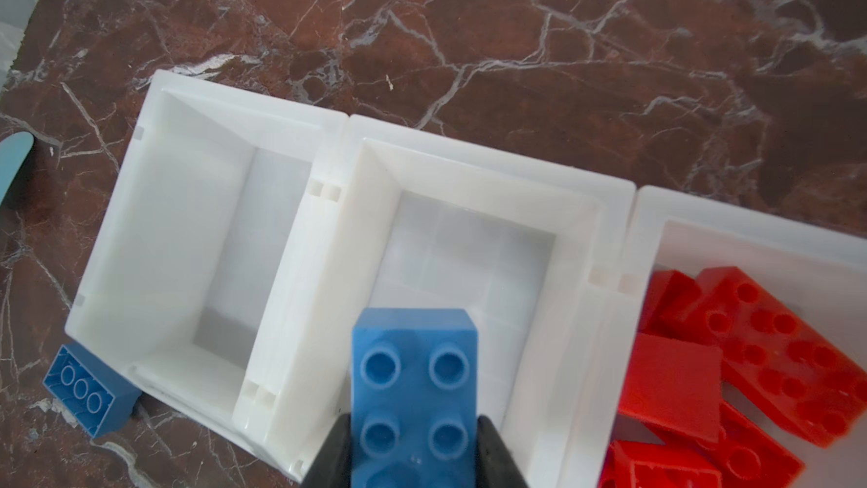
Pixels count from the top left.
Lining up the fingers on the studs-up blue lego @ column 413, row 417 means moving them 0.2 cm to the right and 1.9 cm up.
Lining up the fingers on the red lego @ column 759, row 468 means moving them 15.6 cm to the right and 6.1 cm down.
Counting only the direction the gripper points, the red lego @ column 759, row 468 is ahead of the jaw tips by 2.5 cm.
